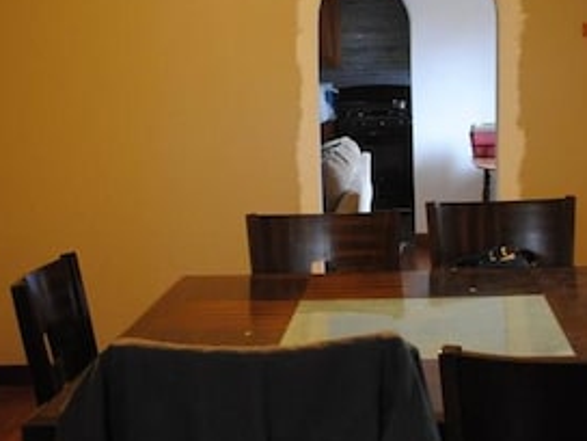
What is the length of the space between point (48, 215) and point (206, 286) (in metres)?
1.84

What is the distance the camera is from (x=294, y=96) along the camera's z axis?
4.16 meters

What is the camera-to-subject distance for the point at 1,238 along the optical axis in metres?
4.38

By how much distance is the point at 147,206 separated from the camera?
4.28 metres

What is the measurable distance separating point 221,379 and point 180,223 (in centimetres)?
296

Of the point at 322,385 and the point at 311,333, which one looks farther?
the point at 311,333

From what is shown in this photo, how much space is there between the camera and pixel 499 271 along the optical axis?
2684mm

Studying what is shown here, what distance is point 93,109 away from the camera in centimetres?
424

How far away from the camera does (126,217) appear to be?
14.1 feet

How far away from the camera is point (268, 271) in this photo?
2968 mm

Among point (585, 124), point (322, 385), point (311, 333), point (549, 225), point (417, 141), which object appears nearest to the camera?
point (322, 385)

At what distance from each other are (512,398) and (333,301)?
1.07 m

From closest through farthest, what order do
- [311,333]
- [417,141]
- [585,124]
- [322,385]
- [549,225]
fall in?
1. [322,385]
2. [311,333]
3. [549,225]
4. [585,124]
5. [417,141]

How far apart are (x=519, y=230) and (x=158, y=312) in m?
1.14

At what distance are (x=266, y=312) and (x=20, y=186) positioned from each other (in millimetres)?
2267

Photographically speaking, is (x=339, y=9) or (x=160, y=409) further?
(x=339, y=9)

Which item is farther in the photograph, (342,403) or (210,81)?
(210,81)

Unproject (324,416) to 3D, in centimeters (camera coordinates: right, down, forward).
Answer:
(4, 27, 136)

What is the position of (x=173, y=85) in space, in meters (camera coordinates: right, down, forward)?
(-0.52, -0.59, 4.20)

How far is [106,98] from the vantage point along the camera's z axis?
4.23 meters

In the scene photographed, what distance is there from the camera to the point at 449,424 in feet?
4.78

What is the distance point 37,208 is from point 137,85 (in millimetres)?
706

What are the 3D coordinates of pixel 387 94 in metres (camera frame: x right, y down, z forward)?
(0.78, -1.05, 7.90)
